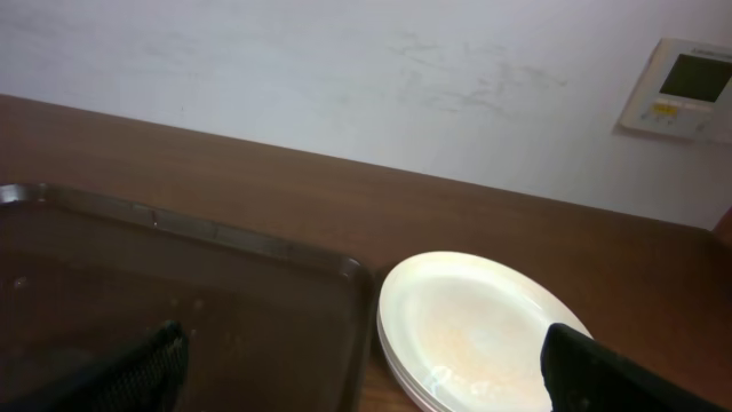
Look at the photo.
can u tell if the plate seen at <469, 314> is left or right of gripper The plate seen at <469, 314>? right.
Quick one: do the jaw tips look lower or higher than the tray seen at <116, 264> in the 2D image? In the 2D image, the jaw tips appear lower than the tray seen at <116, 264>.
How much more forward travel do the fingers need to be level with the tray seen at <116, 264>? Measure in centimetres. 20 cm more.
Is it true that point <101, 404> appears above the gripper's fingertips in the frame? No.
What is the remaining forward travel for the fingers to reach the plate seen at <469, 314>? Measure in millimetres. Around 203 mm to go.
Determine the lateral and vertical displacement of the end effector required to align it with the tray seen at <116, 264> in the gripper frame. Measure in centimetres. To center the tray seen at <116, 264> on the tool axis, the gripper moves 22 cm to the left and 12 cm down.
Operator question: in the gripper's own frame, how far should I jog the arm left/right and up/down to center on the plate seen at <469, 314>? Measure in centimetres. Shift 10 cm to the right and 17 cm down.
